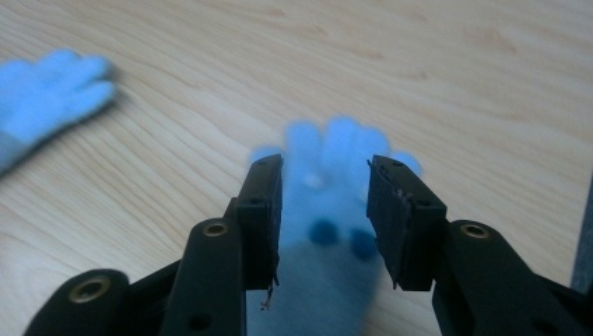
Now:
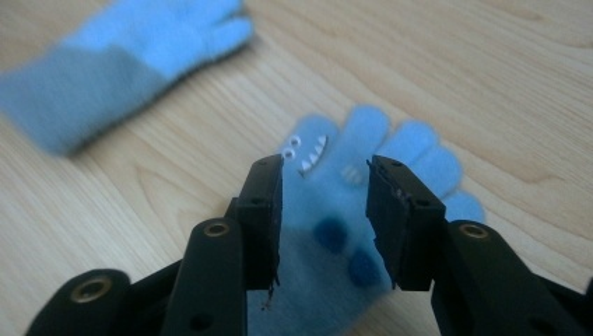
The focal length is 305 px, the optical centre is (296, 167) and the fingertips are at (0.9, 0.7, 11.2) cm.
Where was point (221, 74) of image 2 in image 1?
[86, 132]
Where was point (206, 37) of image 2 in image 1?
[66, 102]
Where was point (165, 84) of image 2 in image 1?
[25, 149]
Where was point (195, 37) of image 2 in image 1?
[56, 102]
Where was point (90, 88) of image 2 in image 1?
out of view
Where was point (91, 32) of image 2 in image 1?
out of view
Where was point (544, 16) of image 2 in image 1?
[385, 55]
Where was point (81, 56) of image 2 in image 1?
out of view
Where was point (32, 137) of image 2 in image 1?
out of view
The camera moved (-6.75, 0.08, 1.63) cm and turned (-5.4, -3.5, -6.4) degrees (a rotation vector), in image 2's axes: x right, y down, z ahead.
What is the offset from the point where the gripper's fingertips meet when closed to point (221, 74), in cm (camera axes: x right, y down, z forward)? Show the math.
Same point in image 1: (86, 132)
Lens distortion: small
Without the rotation = (86, 132) rotated by (5.4, 3.5, 6.4) degrees = (115, 83)
Shift in x = 115 - 221 = -106 px
Pixels from centre = 115 - 296 = -181 px
Depth = (focal length * move right - pixels from centre * move ahead) / shift = (305 * (-6.75) - (-181) * 1.63) / (-106) = (-2058.75 - (-295.03)) / (-106) = -1763.72 / (-106) = 16.6 cm
Right of the camera = (x - centre x) * depth / focal length = (221 - 296) * 16.6 / 305 = -4.1 cm
Down from the camera = (y - centre y) * depth / focal length = (74 - 167) * 16.6 / 305 = -5.1 cm
From the fingertips = (right, down, depth) - fingertips = (-4.1, -5.1, 16.6) - (0.9, 0.7, 11.2) = (-5.0, -5.8, 5.4) cm
Between the fingers? no
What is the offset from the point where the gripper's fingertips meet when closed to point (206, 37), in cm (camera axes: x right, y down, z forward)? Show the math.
Same point in image 1: (66, 102)
Lens distortion: small
Without the rotation = (66, 102) rotated by (5.4, 3.5, 6.4) degrees = (98, 51)
Shift in x = 98 - 206 = -108 px
Pixels from centre = 98 - 296 = -198 px
Depth = (focal length * move right - pixels from centre * move ahead) / shift = (305 * (-6.75) - (-198) * 1.63) / (-108) = (-2058.75 - (-322.74)) / (-108) = -1736.01 / (-108) = 16.1 cm
Right of the camera = (x - centre x) * depth / focal length = (206 - 296) * 16.1 / 305 = -4.8 cm
Down from the camera = (y - centre y) * depth / focal length = (37 - 167) * 16.1 / 305 = -6.9 cm
From the fingertips = (right, down, depth) - fingertips = (-4.8, -6.9, 16.1) - (0.9, 0.7, 11.2) = (-5.7, -7.6, 4.9) cm
Between the fingers? no
